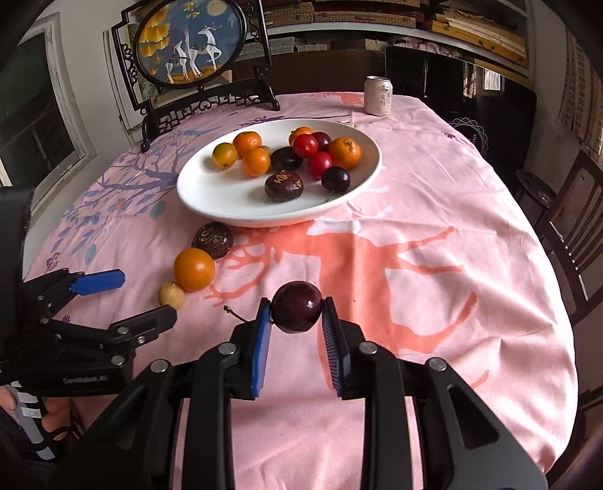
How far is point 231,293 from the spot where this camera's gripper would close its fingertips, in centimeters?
7.9

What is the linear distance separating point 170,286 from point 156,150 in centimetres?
47.8

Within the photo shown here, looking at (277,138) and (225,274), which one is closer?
(225,274)

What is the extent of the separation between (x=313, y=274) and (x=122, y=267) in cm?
22.1

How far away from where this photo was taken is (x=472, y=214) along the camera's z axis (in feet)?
0.667

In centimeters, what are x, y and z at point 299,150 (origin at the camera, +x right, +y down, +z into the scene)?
(0.2, -11.1, 25.5)

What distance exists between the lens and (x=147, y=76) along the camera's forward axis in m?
0.386

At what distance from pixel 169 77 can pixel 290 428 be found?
2.359 ft

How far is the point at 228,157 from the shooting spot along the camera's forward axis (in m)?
0.291

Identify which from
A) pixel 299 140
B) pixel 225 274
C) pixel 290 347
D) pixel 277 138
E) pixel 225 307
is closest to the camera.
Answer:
pixel 290 347

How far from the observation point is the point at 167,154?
422 millimetres

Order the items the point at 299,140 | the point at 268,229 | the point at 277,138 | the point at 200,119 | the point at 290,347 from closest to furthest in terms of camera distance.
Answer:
the point at 290,347 < the point at 268,229 < the point at 299,140 < the point at 277,138 < the point at 200,119

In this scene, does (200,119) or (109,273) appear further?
(200,119)

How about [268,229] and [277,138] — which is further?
[277,138]

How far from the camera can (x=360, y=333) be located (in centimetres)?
9.0

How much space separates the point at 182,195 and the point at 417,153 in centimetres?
32.9

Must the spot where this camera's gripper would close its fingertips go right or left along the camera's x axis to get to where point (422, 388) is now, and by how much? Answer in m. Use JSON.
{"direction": "right", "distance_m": 0.043}

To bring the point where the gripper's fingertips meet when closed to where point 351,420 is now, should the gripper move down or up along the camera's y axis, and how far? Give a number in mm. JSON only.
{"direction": "down", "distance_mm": 62}

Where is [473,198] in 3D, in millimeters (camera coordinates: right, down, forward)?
(212, -58, 218)

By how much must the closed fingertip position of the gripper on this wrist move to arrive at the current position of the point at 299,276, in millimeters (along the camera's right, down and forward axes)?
(0, -12, 59)

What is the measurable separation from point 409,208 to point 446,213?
0.142 ft

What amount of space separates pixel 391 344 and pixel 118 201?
0.455 meters

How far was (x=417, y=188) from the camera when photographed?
24.4cm

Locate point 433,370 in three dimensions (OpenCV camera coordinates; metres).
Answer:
(0.047, 0.043, 0.062)

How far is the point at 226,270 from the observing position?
200mm

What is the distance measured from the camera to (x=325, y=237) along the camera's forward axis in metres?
0.214

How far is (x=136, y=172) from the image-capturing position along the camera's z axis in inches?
15.56
